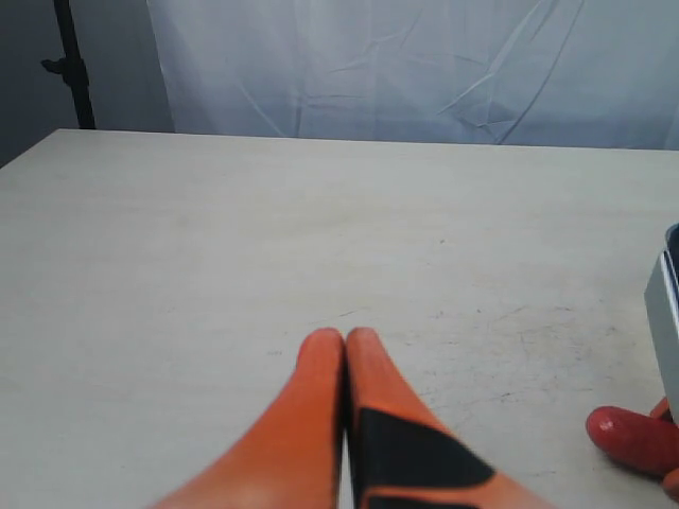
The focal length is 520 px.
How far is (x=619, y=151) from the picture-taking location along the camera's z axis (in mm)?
662

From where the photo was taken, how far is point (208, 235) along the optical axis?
48.8 cm

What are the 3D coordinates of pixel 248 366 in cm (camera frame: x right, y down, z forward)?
(-6.0, 9.1, 35.2)

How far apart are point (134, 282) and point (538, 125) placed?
1.826 feet

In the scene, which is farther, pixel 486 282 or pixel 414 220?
pixel 414 220

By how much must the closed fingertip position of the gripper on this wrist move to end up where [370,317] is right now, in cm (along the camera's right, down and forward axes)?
(2.3, 3.4, 27.4)

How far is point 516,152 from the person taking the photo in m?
0.658

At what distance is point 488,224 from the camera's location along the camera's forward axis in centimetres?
51.1

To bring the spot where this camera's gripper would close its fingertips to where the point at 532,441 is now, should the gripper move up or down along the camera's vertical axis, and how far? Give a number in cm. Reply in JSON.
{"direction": "down", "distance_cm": 9.1}

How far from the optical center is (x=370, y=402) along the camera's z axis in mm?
85

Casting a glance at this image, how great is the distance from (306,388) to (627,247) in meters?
0.474

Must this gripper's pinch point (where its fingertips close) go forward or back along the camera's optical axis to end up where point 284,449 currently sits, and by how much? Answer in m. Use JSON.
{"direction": "back", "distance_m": 0.048}

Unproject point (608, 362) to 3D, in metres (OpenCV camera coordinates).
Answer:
(0.185, 0.090, 0.359)

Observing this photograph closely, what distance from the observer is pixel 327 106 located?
733 millimetres

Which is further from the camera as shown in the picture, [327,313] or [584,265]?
[584,265]

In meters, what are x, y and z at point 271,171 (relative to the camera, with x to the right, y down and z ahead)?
(-0.078, -0.069, 0.609)

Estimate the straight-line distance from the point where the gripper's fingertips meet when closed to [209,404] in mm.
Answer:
234

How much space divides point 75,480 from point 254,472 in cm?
27.5

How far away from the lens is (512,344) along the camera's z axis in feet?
1.223

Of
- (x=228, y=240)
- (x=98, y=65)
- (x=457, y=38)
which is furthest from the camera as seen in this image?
(x=98, y=65)

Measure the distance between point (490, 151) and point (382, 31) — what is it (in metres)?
0.205

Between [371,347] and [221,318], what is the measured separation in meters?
0.305

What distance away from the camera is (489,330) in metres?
0.384

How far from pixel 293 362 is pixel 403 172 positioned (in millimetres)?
317

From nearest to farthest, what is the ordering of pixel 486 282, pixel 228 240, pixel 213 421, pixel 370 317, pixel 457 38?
pixel 213 421 < pixel 370 317 < pixel 486 282 < pixel 228 240 < pixel 457 38

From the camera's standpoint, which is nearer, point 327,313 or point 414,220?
point 327,313

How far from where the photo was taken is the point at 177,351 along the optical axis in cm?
36.4
